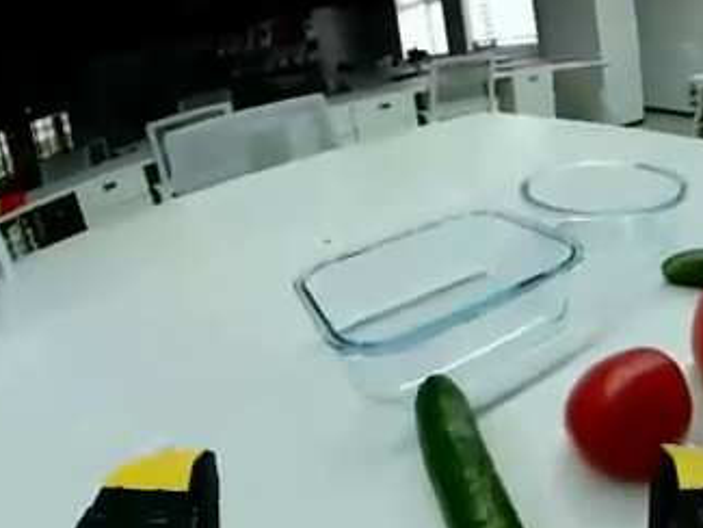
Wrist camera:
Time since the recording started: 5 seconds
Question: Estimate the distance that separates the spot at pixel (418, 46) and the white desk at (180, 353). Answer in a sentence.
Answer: distance from the spot at pixel (418, 46) to the white desk at (180, 353) is roughly 4.67m

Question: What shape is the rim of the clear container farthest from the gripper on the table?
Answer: Round.

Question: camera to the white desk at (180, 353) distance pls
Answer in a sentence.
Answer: The depth of the white desk at (180, 353) is 0.41m.

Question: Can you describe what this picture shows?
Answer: A gripper is over a white table that holds clear glass containers, cucumbers and tomatoes, with chairs and other furniture in the background.

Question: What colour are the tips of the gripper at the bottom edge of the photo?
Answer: The gripper tips are yellow and black.

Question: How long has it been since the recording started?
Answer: It has been 5 seconds since the recording started.

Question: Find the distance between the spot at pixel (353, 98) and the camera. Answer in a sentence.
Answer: The spot at pixel (353, 98) sits 2.75m from the camera.

